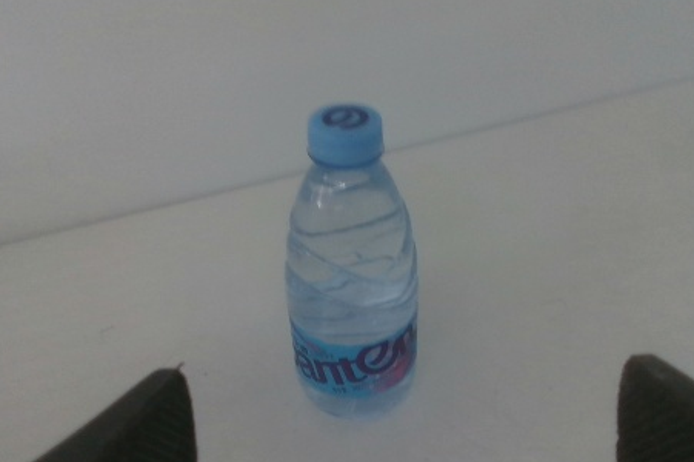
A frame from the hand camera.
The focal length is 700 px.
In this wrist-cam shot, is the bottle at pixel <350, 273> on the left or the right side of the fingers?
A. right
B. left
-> B
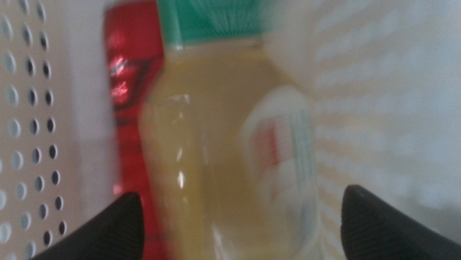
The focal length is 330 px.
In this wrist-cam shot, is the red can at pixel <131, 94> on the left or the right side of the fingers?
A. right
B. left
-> B
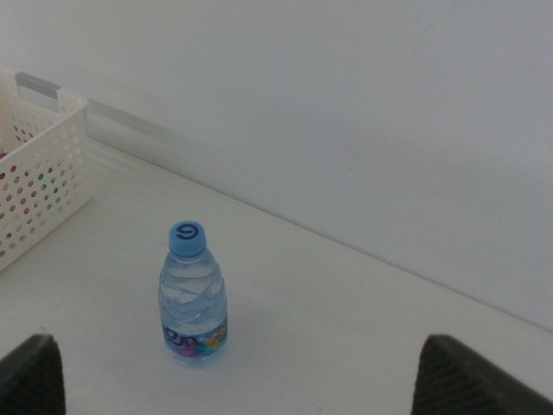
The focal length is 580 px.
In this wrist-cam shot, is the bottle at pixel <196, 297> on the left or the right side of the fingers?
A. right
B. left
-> B
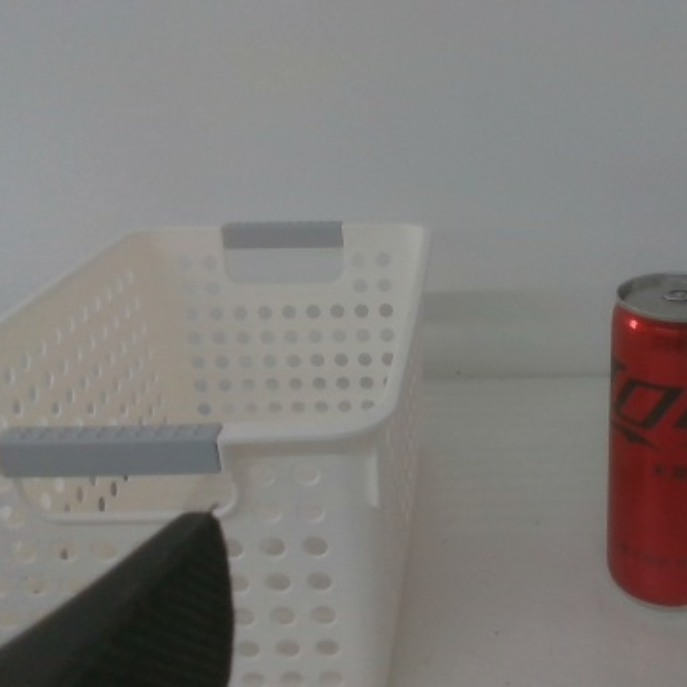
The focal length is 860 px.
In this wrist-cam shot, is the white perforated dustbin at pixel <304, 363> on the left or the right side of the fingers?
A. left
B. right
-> A
